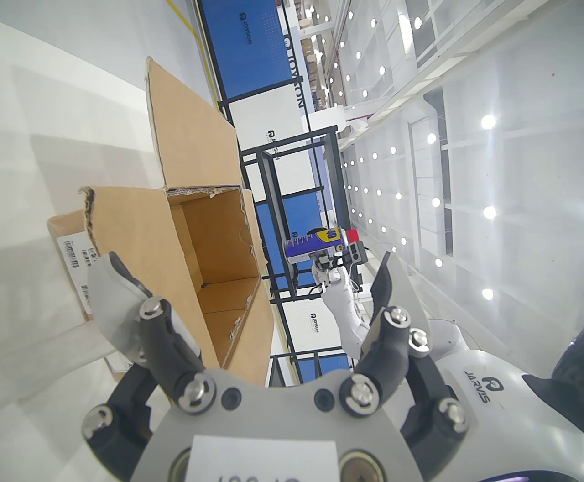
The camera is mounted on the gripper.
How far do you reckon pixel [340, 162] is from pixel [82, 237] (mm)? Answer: 959 millimeters.
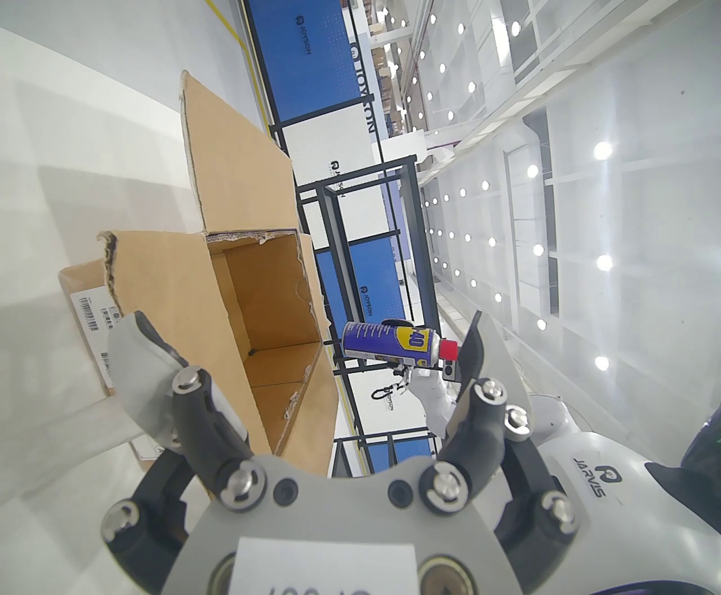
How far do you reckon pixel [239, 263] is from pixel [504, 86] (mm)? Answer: 5394 millimeters.
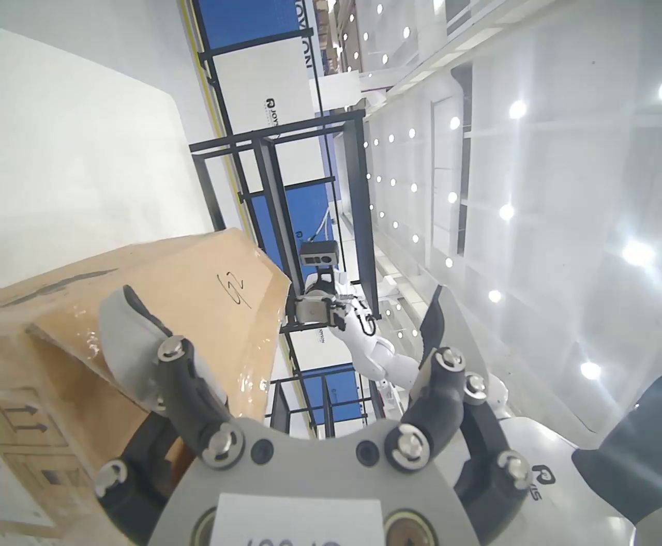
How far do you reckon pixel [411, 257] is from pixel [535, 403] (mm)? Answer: 3639 millimeters.
